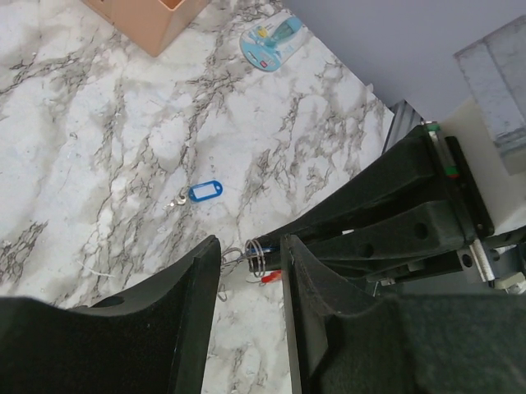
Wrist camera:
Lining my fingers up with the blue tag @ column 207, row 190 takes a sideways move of 6.9 cm to the left.
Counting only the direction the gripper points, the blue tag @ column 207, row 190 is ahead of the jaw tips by 20.5 cm.
